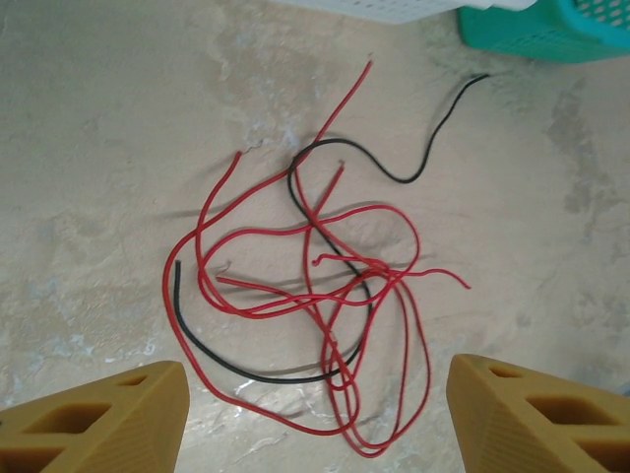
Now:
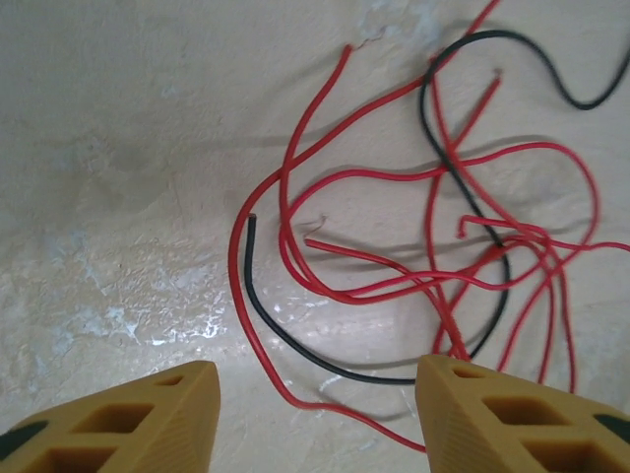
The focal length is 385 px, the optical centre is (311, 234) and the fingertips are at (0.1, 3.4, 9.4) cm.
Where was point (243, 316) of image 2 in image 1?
[177, 333]
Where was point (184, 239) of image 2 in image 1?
[129, 282]
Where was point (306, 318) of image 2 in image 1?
[221, 337]
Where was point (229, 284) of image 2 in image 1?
[164, 311]
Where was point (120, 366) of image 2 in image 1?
[79, 380]
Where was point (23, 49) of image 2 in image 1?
[22, 163]
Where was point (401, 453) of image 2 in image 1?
[307, 445]
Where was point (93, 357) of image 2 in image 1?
[58, 373]
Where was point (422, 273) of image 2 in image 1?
[303, 296]
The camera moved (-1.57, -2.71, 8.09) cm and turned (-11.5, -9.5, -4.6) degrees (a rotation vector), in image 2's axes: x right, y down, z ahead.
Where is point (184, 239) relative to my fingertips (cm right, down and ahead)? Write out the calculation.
Same point in image 1: (129, 282)
Lens distortion: small
With the camera's turn undone = (129, 282) rotated by (11.5, 9.5, 4.6) degrees = (202, 192)
Disparity in y = 192 - 239 = -47 px
Pixels from centre = 192 - 234 = -42 px
Depth = (focal length * move down - pixels from centre * move ahead) / disparity = (385 * (-2.71) - (-42) * 8.09) / (-47) = (-1043.35 - (-339.78)) / (-47) = -703.57 / (-47) = 15.0 cm
Right of the camera = (x - centre x) * depth / focal length = (184 - 311) * 15.0 / 385 = -4.9 cm
Down from the camera = (y - centre y) * depth / focal length = (239 - 234) * 15.0 / 385 = 0.2 cm
Offset = (right, down, depth) - fingertips = (-4.9, 0.2, 15.0) - (0.1, 3.4, 9.4) = (-5.0, -3.2, 5.6) cm
Between the fingers? no
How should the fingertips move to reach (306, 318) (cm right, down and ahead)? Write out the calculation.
Same point in image 1: (221, 337)
Lens distortion: small
With the camera's turn undone = (221, 337) rotated by (11.5, 9.5, 4.6) degrees = (284, 251)
Disparity in y = 251 - 318 = -67 px
Pixels from centre = 251 - 234 = 17 px
Depth = (focal length * move down - pixels from centre * move ahead) / disparity = (385 * (-2.71) - 17 * 8.09) / (-67) = (-1043.35 - 137.53) / (-67) = -1180.88 / (-67) = 17.6 cm
Right of the camera = (x - centre x) * depth / focal length = (306 - 311) * 17.6 / 385 = -0.2 cm
Down from the camera = (y - centre y) * depth / focal length = (318 - 234) * 17.6 / 385 = 3.8 cm
Offset = (right, down, depth) - fingertips = (-0.2, 3.8, 17.6) - (0.1, 3.4, 9.4) = (-0.3, 0.4, 8.2) cm
Between the fingers? no
